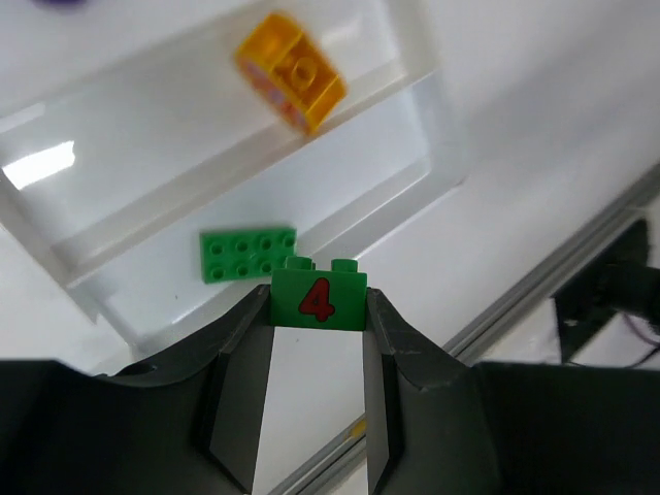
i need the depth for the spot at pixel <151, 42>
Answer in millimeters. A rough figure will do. 221 mm.
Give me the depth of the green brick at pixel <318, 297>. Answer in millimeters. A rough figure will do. 129 mm.
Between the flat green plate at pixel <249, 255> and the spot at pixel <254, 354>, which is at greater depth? The flat green plate at pixel <249, 255>.
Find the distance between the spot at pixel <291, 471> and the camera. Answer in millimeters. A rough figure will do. 350 mm.
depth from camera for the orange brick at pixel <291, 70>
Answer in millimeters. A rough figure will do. 223 mm.
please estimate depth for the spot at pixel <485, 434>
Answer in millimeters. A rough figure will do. 36 mm.
